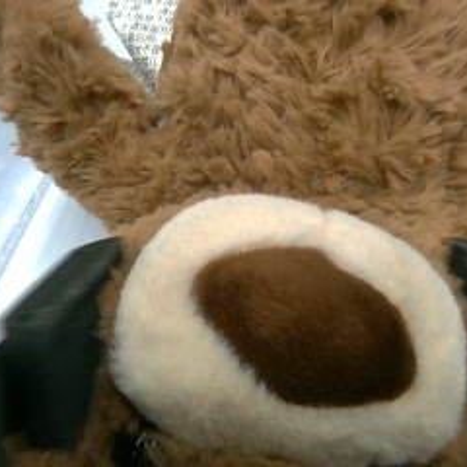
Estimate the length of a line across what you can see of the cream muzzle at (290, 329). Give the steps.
True size ≈ 5.9 cm
Endpoints: (119, 303), (465, 357)
Size in the image = √((465 − 119)² + (357 − 303)²) = 350 px
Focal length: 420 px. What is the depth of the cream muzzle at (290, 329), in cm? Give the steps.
Depth = focal length × true size / size in the image = 420 × 5.9 / 350 = 7.1 cm
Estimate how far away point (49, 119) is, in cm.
11.0
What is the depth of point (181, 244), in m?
0.07
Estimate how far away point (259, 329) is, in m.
0.07
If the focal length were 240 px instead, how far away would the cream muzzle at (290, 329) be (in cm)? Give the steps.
Depth = focal length × true size / size in the image = 240 × 5.9 / 350 = 4.0 cm
